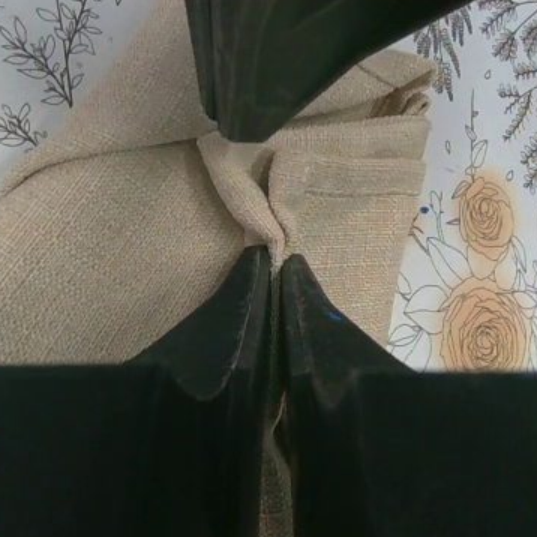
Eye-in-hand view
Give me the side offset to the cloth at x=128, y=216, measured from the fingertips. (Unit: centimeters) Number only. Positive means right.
-3.4
